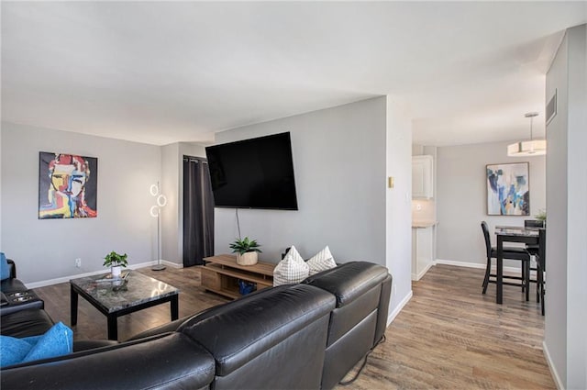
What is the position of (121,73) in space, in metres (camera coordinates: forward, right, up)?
(2.48, -1.44, 1.01)

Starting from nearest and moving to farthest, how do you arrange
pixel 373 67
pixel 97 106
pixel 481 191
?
pixel 373 67 < pixel 97 106 < pixel 481 191

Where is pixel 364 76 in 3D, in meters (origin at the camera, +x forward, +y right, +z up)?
(2.55, 0.61, 1.02)

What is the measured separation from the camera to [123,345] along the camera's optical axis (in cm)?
103

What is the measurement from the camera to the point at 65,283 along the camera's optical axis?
176 inches

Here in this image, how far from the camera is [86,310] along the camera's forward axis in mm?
3439

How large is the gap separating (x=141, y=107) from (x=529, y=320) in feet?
16.0

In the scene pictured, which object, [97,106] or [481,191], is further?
[481,191]

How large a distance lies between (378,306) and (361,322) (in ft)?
0.97

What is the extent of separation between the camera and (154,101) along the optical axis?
320 centimetres

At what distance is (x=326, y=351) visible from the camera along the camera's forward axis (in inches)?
65.6

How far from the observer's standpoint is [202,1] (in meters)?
1.58

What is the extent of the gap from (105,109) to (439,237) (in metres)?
6.07

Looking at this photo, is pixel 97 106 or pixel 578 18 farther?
pixel 97 106

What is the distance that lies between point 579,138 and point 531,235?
2.23 meters

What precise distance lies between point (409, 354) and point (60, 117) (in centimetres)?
475

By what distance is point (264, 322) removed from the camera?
3.87ft

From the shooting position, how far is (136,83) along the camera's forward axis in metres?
2.68

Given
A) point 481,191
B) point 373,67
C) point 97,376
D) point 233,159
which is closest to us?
point 97,376

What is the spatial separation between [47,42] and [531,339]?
4540 mm

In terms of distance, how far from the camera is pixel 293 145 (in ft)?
12.4

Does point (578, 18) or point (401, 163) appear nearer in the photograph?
point (578, 18)

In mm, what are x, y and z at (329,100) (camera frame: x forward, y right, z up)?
(3186, 390, 1018)
